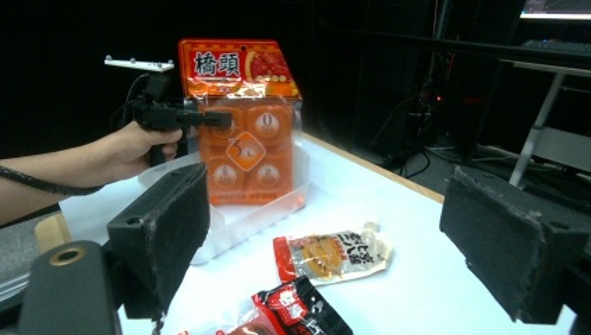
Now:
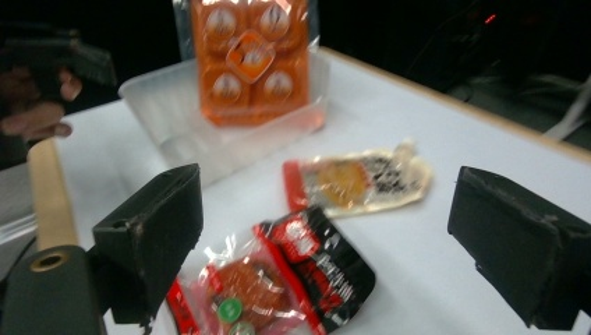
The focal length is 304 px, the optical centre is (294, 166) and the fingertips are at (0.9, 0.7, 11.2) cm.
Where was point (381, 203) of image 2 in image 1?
[354, 272]
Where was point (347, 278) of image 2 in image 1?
out of view
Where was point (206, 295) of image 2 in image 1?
out of view
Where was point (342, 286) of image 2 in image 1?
out of view
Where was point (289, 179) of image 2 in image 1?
[279, 253]
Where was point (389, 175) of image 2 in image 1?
[360, 248]
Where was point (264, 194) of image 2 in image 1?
[258, 267]
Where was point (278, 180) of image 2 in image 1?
[269, 255]
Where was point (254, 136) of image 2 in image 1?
[249, 217]
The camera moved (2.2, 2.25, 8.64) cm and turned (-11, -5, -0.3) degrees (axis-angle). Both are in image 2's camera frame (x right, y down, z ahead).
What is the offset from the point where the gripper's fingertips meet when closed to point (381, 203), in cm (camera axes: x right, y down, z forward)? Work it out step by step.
Same point in image 1: (354, 272)
Lens distortion: small
With the camera's turn undone = (354, 272) rotated by (11, 5, 0.3) degrees = (378, 212)
Parallax in y = 212 − 203 = 9 px, too small to triangulate
Depth by eye ≈ 30.8 cm
Right of the camera = (x − centre x) × depth / focal length = (381 − 294) × 30.8 / 304 = 8.8 cm
Down from the camera = (y − centre y) × depth / focal length = (203 − 166) × 30.8 / 304 = 3.7 cm
From the fingertips = (right, down, depth) − fingertips = (8.8, 3.7, 30.8) − (0.9, 0.7, 11.2) = (7.9, 3.0, 19.6) cm
Between the fingers? no
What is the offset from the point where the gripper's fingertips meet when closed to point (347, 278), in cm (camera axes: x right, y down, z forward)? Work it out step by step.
Same point in image 1: out of view, so can't triangulate
Depth by eye ≈ 23.8 cm
Right of the camera = (x − centre x) × depth / focal length = (347 − 294) × 23.8 / 304 = 4.1 cm
Down from the camera = (y − centre y) × depth / focal length = (278 − 166) × 23.8 / 304 = 8.8 cm
From the fingertips = (right, down, depth) − fingertips = (4.1, 8.8, 23.8) − (0.9, 0.7, 11.2) = (3.2, 8.1, 12.6) cm
Between the fingers? no
